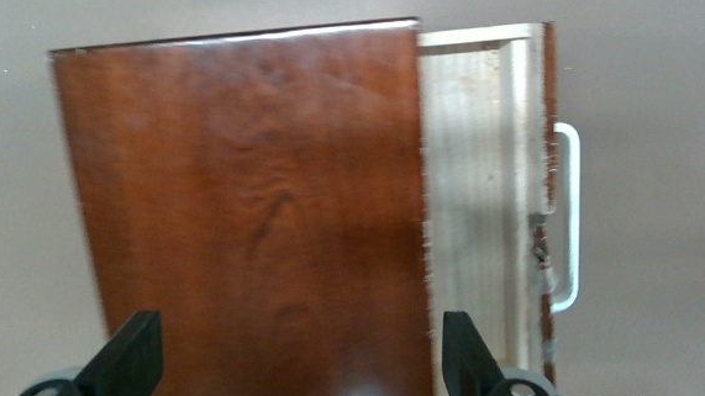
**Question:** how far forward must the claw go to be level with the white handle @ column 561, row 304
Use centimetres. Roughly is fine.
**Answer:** Something like 24 cm.

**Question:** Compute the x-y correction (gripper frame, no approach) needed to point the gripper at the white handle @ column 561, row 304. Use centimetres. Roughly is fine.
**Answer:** To center the white handle @ column 561, row 304 on the tool axis, the gripper moves 21 cm to the right and 10 cm down.

